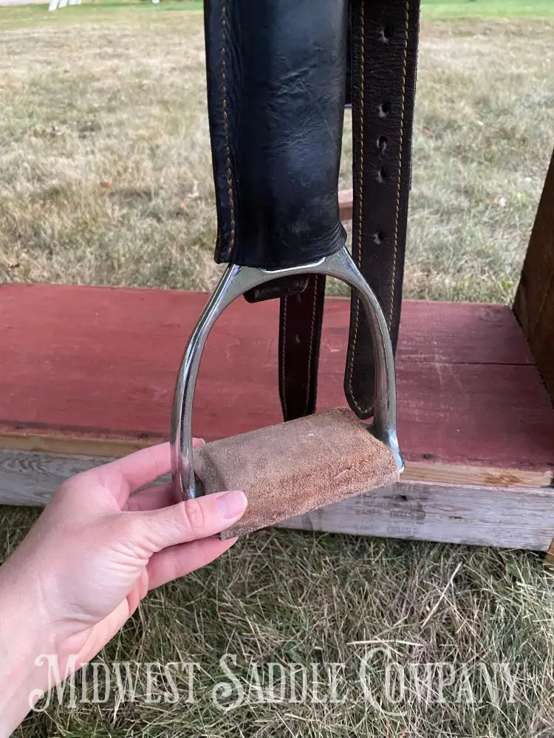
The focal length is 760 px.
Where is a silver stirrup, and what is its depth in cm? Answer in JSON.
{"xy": [234, 291], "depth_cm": 41.3}
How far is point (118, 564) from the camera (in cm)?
49.9
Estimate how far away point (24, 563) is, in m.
0.492
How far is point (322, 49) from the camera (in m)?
0.379
